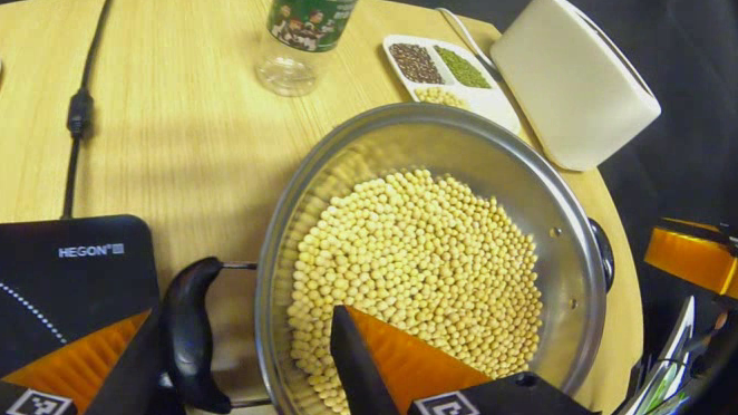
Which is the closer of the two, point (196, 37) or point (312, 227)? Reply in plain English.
The nearer one is point (312, 227).
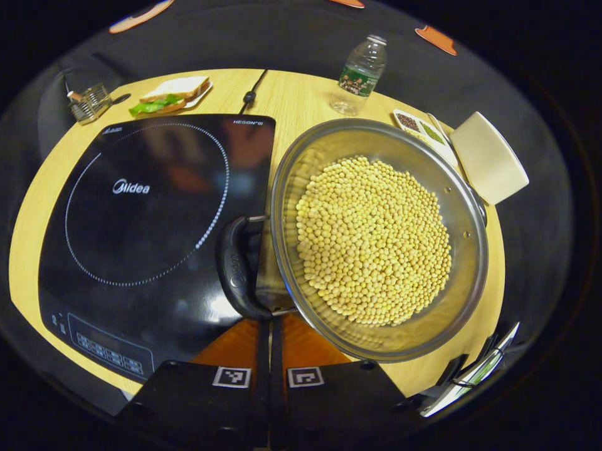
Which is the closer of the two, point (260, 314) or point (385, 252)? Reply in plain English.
The nearer one is point (260, 314).
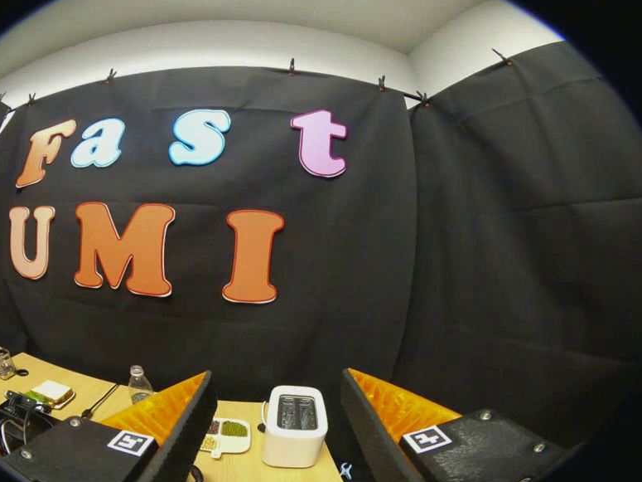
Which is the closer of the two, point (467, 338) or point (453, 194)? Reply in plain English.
The nearer one is point (467, 338).
